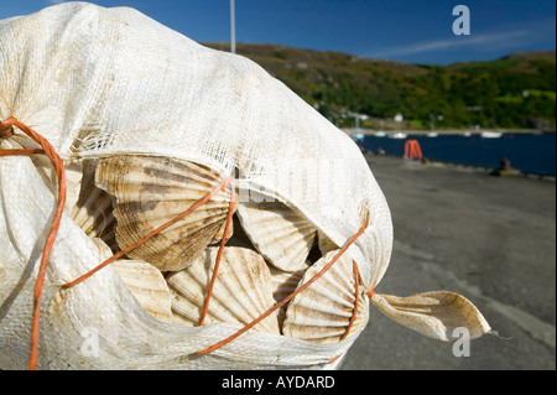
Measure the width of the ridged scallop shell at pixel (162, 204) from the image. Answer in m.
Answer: 0.115
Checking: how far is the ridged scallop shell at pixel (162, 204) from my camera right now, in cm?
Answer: 41.4
